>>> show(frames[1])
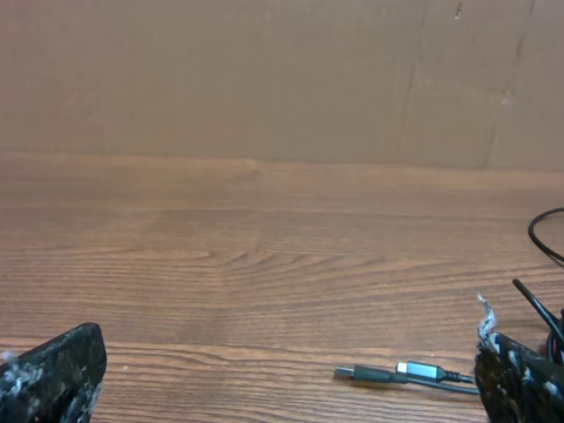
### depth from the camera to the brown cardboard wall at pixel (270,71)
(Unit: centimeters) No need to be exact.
54 cm

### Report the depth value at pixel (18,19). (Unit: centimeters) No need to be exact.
52 cm

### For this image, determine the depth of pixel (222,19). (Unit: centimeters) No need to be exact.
51 cm

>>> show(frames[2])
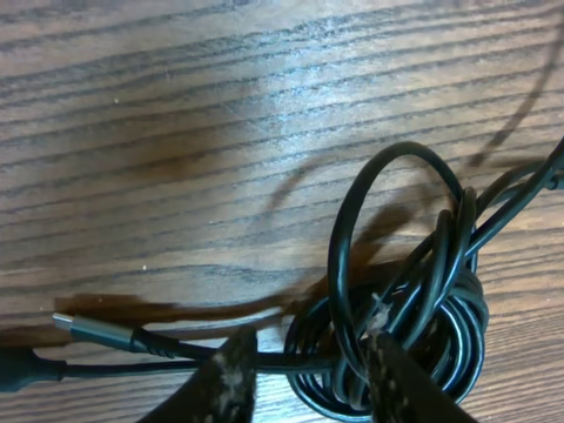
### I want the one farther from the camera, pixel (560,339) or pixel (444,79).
pixel (560,339)

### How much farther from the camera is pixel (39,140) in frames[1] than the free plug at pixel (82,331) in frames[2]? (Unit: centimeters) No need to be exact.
47 cm

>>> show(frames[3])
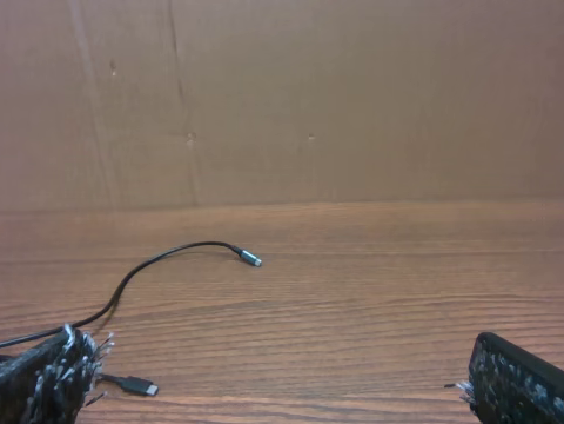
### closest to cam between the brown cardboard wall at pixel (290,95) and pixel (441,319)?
pixel (441,319)

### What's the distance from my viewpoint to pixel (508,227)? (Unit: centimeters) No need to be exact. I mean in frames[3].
52 cm

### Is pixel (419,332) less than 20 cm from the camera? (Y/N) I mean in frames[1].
N

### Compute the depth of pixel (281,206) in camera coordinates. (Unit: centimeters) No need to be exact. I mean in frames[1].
49 cm

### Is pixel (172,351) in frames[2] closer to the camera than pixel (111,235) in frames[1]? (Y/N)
Y

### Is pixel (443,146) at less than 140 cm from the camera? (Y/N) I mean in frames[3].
Y

